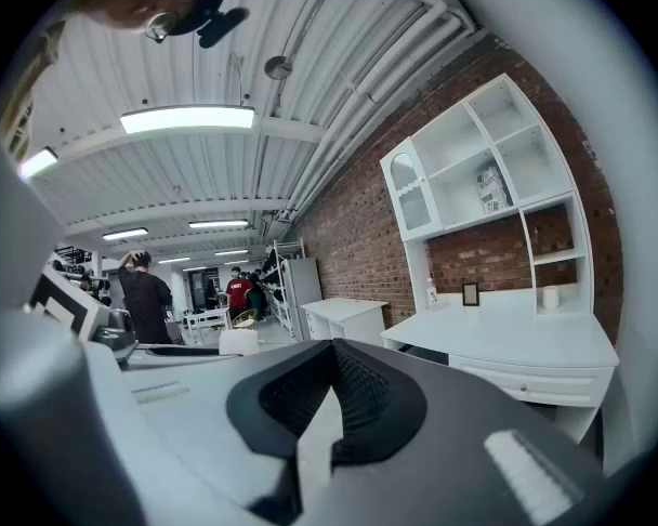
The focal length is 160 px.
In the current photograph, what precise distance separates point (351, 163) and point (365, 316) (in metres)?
1.747

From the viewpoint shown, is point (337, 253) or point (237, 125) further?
point (337, 253)

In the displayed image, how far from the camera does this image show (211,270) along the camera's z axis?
4.234m

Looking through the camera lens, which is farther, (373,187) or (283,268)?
(283,268)

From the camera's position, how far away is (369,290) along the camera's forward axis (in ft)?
5.998

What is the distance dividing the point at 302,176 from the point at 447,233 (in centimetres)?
186.2

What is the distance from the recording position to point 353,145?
1579 mm

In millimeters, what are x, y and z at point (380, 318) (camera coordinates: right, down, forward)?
(503, 549, 1512)

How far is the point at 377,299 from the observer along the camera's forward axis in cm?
173.4

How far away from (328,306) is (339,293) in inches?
19.65

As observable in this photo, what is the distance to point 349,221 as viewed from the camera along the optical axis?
78.72 inches

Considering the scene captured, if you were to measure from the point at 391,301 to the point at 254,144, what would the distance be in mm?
2439

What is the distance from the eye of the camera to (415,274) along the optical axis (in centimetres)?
101.2

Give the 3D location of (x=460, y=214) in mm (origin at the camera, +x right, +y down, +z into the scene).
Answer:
(823, -298, 828)

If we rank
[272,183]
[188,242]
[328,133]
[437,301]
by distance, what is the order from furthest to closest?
1. [188,242]
2. [272,183]
3. [328,133]
4. [437,301]

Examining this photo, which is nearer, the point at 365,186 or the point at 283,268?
the point at 365,186

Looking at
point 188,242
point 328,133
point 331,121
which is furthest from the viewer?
point 188,242

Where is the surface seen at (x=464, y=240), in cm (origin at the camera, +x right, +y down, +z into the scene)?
(90.5, -14.4, 89.0)

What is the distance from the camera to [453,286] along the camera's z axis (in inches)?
39.08

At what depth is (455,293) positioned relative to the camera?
92.8 cm

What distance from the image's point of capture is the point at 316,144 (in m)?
1.897

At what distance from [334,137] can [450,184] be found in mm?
1308

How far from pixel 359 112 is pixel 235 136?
4.646 ft
